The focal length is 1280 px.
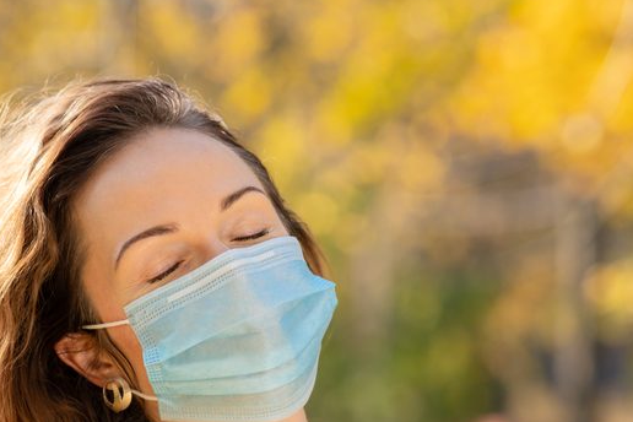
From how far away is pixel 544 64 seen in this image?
269 inches

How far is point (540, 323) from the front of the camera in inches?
881

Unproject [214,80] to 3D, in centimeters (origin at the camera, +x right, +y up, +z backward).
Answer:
(-74, 95, -945)

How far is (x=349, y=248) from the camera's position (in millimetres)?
12980

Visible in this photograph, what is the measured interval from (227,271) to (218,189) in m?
0.11

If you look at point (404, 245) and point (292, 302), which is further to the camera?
point (404, 245)

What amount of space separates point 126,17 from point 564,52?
2.26m

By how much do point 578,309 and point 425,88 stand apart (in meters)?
6.73

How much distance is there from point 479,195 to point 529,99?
9.73m

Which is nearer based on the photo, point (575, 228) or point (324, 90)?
point (324, 90)

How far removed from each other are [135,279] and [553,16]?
16.2 feet

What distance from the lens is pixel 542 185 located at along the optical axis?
17194mm

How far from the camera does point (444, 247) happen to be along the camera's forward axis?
16418 mm

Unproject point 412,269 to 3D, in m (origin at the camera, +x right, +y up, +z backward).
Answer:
(1.15, -0.70, -15.19)

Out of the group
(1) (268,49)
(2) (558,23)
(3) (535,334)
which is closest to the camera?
(2) (558,23)

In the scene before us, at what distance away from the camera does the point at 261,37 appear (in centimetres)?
908

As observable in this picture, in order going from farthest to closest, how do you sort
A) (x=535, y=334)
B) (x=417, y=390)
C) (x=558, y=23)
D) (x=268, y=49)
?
1. (x=535, y=334)
2. (x=417, y=390)
3. (x=268, y=49)
4. (x=558, y=23)

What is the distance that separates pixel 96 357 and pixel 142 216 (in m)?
0.24

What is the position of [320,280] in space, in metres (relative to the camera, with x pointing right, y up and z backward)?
(0.01, -0.10, -1.89)

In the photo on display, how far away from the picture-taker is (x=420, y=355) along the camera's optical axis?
13.6 meters

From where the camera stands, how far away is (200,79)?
9.45 meters

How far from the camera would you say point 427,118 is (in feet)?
37.4

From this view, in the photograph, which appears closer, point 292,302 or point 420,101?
point 292,302
